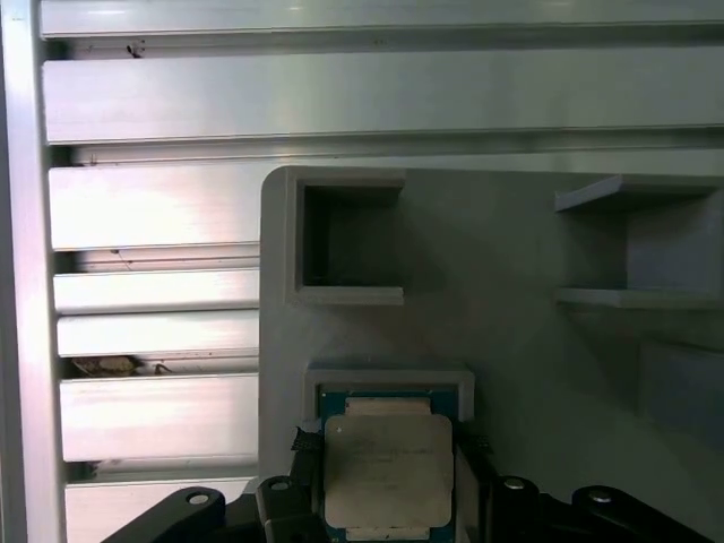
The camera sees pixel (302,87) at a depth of 6.5 inches.
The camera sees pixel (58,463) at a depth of 6.6 inches.
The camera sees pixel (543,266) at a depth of 6.4 inches.
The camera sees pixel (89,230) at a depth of 6.5 inches.
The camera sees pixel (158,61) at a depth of 6.5 inches.
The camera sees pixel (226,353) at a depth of 6.6 inches.
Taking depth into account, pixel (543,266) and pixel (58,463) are 7.7 inches apart.
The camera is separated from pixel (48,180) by 6.5 inches.
